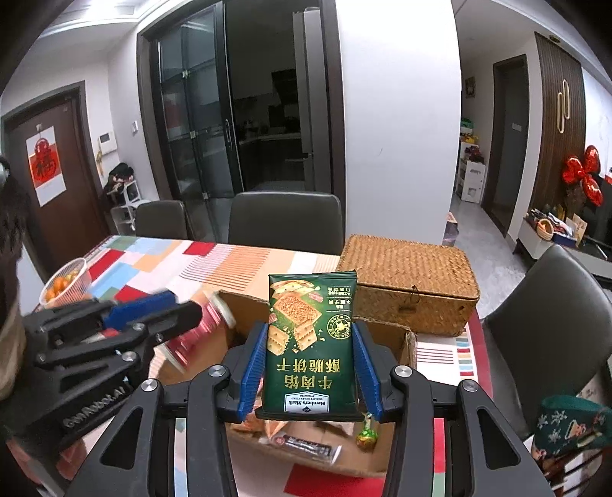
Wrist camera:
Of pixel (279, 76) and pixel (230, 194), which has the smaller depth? pixel (230, 194)
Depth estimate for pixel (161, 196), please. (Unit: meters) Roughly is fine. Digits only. 1.70
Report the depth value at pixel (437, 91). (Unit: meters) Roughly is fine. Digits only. 0.79
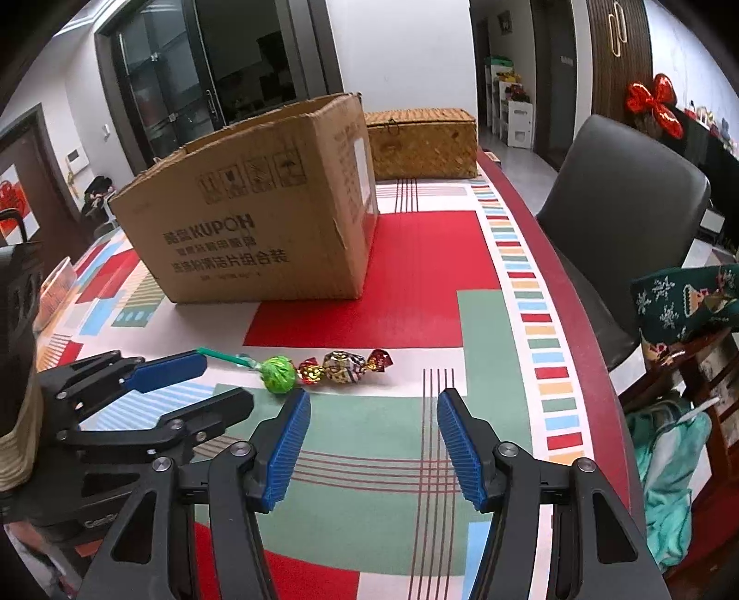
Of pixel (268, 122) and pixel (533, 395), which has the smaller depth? pixel (533, 395)
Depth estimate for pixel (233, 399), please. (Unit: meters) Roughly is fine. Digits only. 0.13
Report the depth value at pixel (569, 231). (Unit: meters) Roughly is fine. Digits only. 0.54
